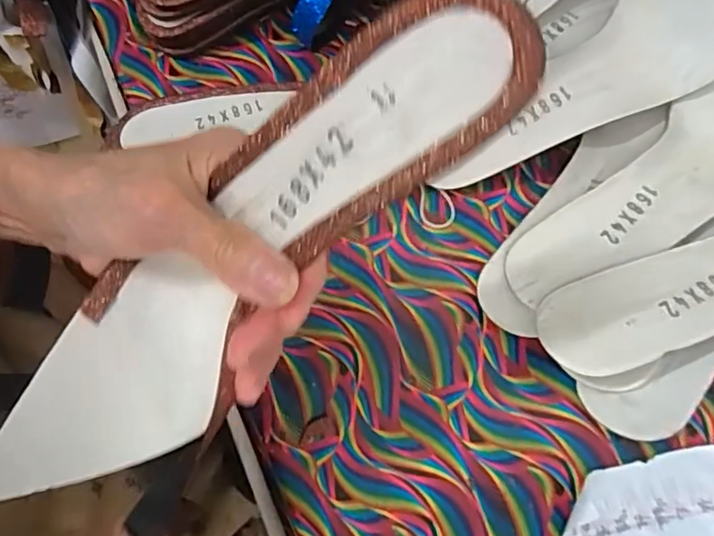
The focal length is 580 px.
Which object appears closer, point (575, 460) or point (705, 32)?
point (575, 460)

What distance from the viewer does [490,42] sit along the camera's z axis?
0.616 ft

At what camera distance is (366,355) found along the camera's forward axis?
1.151 ft

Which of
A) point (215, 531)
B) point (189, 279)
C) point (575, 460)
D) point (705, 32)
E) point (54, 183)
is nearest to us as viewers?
point (54, 183)

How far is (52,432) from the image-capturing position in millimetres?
224

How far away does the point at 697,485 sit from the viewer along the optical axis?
349 mm

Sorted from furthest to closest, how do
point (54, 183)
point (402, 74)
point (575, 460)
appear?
1. point (575, 460)
2. point (54, 183)
3. point (402, 74)

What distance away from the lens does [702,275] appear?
1.151 feet

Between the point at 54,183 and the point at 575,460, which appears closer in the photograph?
the point at 54,183

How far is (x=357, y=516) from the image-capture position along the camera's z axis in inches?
12.66

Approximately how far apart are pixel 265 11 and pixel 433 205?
0.613 feet

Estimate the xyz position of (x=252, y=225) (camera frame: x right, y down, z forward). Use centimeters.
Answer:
(-4.1, -1.6, 22.1)

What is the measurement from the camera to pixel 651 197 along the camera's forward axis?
370 mm

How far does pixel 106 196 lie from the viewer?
20.6 cm

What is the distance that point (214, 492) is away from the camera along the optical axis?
21.80 inches

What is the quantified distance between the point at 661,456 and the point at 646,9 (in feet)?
0.862

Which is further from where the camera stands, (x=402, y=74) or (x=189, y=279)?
(x=189, y=279)

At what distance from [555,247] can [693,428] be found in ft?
0.397

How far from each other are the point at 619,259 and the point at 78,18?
0.473 meters

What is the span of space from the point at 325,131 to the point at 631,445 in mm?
259

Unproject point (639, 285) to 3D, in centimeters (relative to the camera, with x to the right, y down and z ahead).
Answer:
(15.0, 0.9, 35.0)

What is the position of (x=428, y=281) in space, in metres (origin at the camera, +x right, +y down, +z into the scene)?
(0.041, 0.008, 0.372)

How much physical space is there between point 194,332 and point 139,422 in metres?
0.044
